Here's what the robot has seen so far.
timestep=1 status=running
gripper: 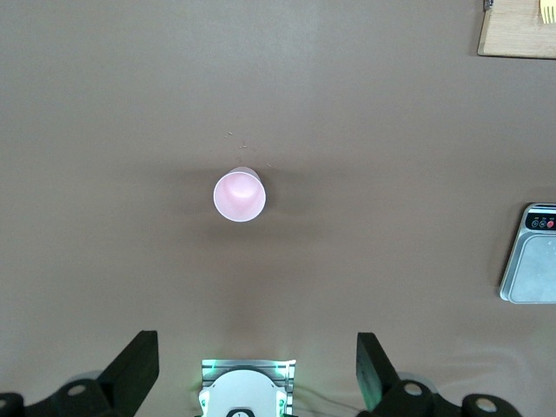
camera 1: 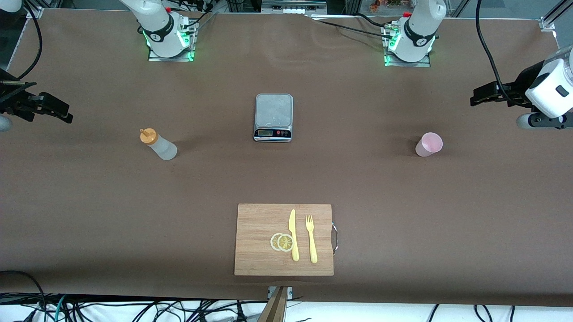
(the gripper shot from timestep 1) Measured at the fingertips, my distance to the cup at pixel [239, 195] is 400 millimetres.
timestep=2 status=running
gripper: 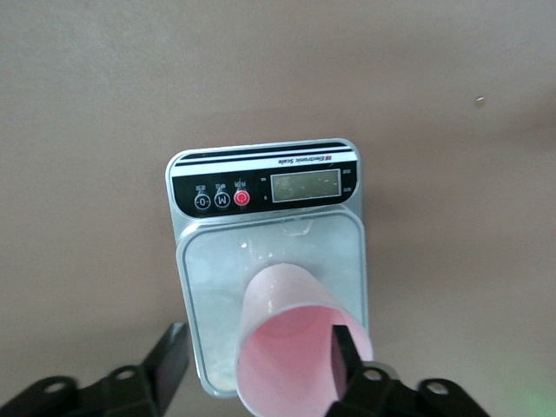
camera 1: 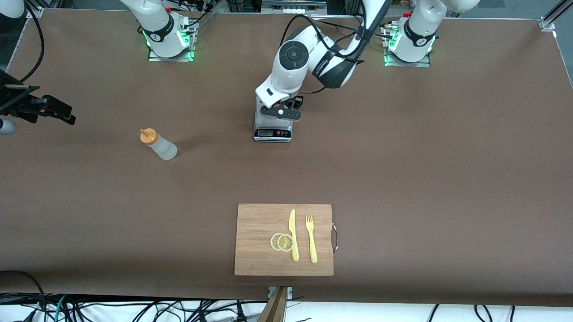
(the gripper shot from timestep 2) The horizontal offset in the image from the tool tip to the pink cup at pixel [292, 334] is 19 millimetres right.
